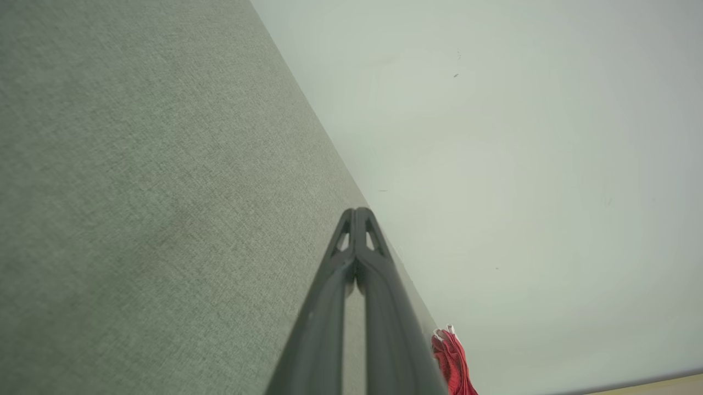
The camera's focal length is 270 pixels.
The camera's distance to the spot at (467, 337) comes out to 92.4 centimeters.
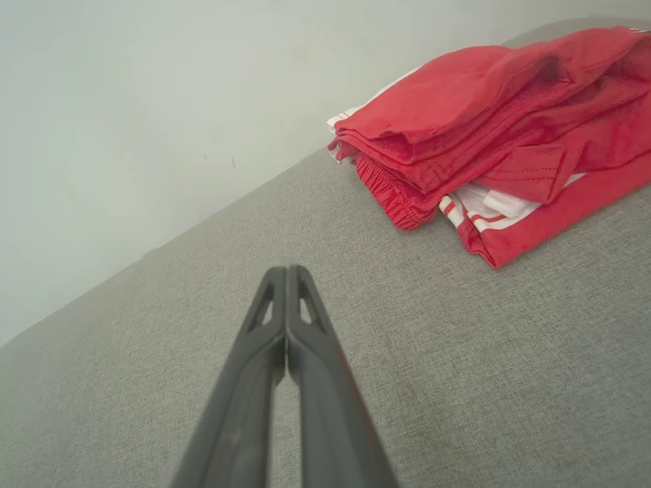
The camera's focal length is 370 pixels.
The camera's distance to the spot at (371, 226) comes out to 28.5 centimeters.
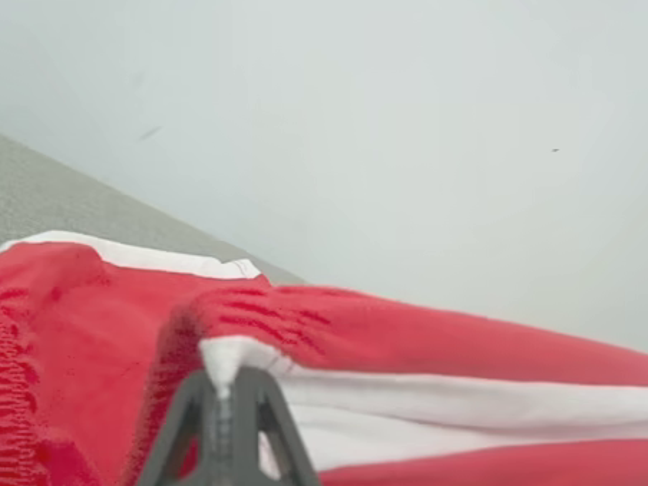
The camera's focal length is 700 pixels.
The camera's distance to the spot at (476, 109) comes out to 73.3 centimeters.
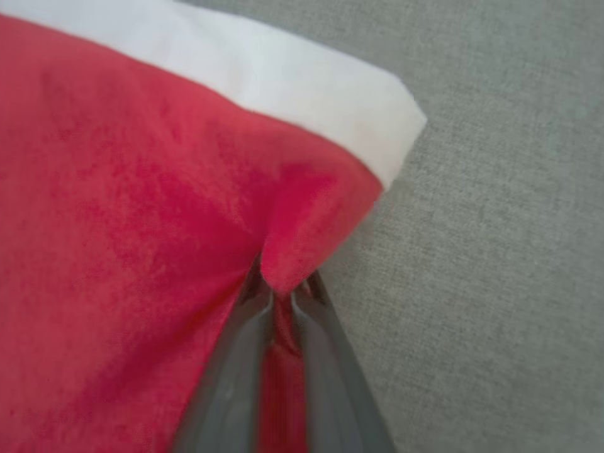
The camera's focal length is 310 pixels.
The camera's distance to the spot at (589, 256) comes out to 10.1 centimeters.
